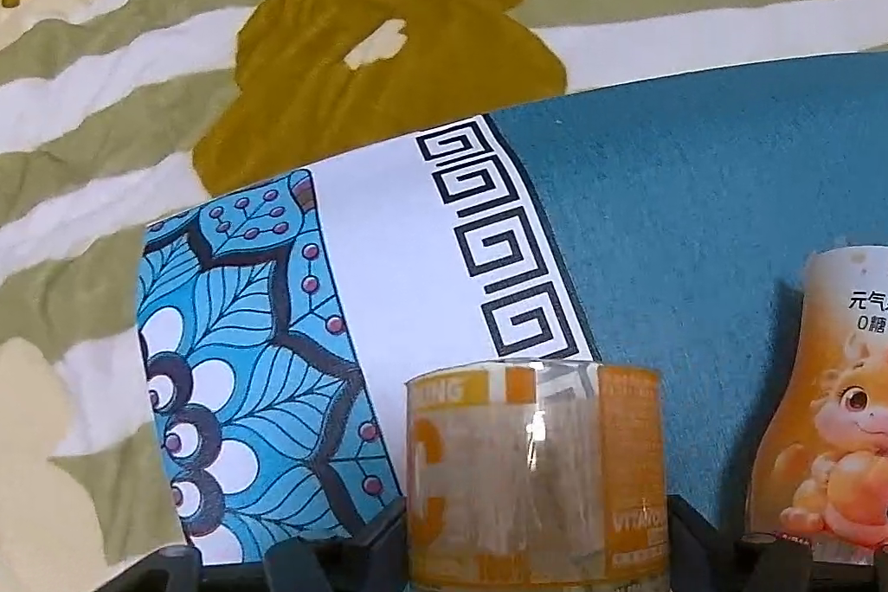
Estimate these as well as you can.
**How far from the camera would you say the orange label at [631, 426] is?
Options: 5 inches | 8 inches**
5 inches

